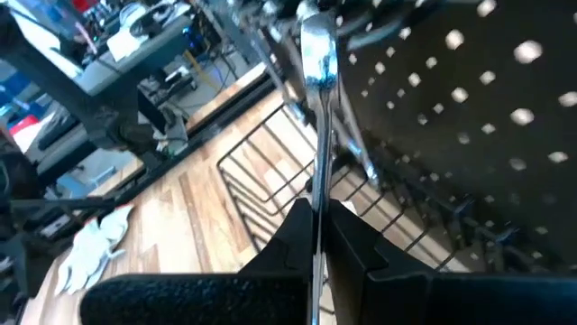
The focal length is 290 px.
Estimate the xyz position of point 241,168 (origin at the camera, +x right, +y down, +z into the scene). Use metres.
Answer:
(-0.094, 0.005, 0.553)

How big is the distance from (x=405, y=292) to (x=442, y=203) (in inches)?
6.94

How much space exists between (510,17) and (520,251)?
13.1cm

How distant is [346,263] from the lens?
0.076 m

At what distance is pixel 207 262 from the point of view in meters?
0.435

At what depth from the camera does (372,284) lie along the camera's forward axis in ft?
0.193

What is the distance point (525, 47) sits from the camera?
0.088m

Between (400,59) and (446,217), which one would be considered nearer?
(400,59)

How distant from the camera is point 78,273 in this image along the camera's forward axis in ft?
1.835

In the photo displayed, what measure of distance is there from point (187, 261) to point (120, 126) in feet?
1.037

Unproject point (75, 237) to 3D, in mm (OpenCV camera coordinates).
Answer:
(-476, 158, 645)

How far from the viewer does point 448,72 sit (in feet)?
0.400

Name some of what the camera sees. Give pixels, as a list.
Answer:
- sixth wrench (318, 117)

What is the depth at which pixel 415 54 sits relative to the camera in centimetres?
13.1

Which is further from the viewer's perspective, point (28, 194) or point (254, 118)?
point (254, 118)

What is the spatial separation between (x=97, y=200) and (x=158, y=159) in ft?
0.505

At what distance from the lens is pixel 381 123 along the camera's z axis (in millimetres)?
212

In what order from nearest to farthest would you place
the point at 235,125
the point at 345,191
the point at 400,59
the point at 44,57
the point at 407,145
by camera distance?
the point at 400,59 < the point at 407,145 < the point at 345,191 < the point at 44,57 < the point at 235,125
